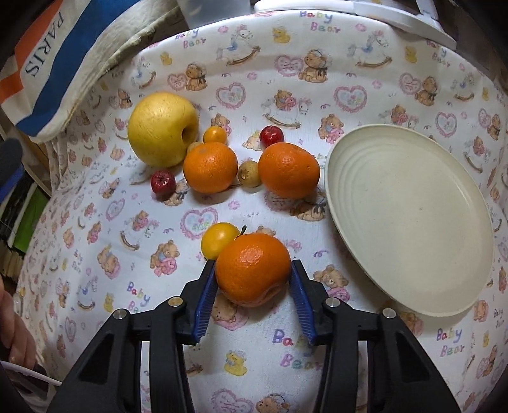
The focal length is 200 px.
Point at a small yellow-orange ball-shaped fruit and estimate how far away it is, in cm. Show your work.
Position in the image: (218, 239)
Edges: (202, 254), (230, 223)
Size in the image = sqrt((230 - 202)^2 + (254 - 223)^2) = 42 px
True size ≈ 2.9 cm
Distance from the camera = focal length * true size / size in the image = 200 * 2.9 / 42 = 13.8 cm
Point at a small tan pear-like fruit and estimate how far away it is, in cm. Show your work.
Position in the image: (248, 174)
Edges: (246, 161), (251, 188)
Size in the image = sqrt((251 - 246)^2 + (188 - 161)^2) = 27 px
True size ≈ 2.4 cm
Distance from the camera = focal length * true size / size in the image = 200 * 2.4 / 27 = 17.8 cm
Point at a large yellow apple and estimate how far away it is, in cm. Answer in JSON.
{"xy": [162, 129], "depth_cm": 16.1}
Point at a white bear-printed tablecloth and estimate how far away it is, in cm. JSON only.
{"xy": [95, 241], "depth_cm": 17.8}
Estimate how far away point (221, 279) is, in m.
0.101
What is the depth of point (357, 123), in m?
0.177
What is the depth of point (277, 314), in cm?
11.6
